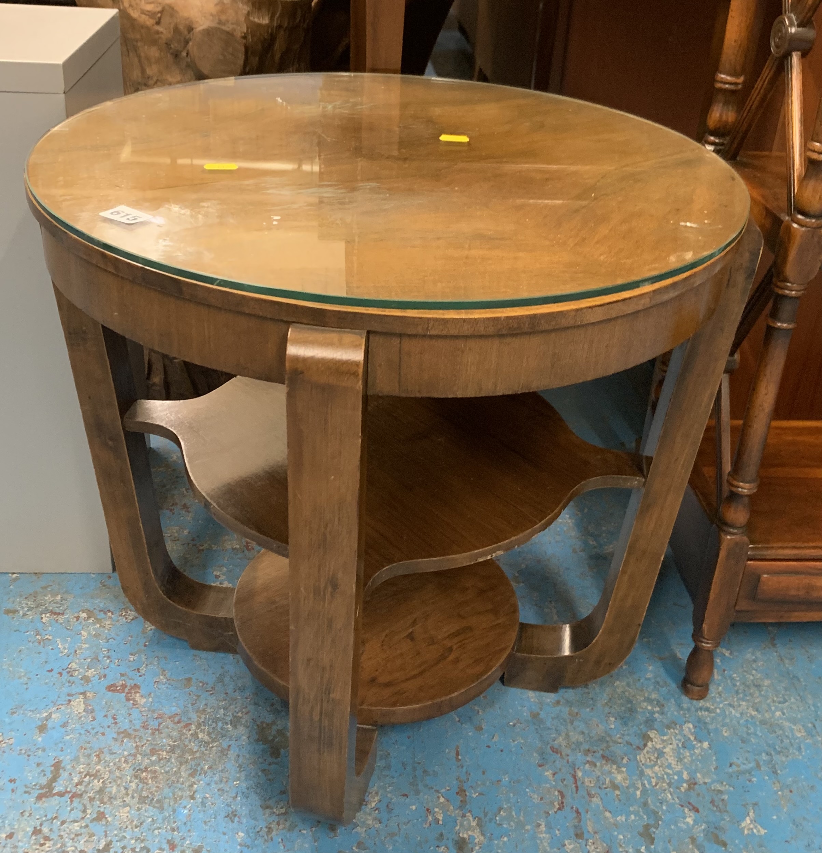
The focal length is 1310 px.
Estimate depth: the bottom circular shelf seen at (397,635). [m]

Estimated at 1.507 m.

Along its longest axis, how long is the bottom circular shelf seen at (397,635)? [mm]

Looks like 319 mm.

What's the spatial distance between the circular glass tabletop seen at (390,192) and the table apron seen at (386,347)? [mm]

Best guess: 225 mm.

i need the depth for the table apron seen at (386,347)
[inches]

Depth: 41.6 in.

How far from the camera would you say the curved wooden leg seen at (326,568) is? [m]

It's about 1.150 m away.

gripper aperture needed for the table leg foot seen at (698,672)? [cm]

I'd put it at 3.3 cm.

